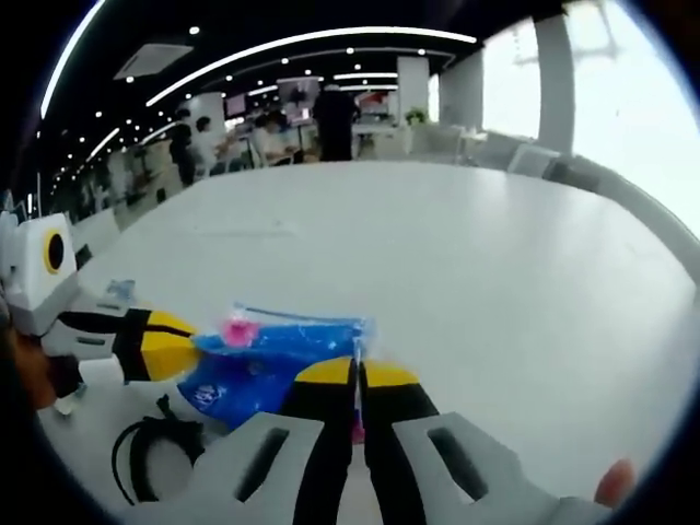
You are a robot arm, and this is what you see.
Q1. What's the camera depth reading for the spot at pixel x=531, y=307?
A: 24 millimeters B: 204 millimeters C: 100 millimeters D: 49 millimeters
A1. B

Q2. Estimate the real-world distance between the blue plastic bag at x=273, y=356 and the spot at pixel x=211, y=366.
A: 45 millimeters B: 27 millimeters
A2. A

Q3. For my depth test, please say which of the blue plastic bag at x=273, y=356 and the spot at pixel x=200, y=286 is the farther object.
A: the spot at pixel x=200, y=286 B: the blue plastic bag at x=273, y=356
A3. A

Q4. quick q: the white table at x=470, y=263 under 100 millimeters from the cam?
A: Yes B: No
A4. B

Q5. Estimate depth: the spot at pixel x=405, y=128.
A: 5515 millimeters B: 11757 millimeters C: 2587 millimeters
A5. C

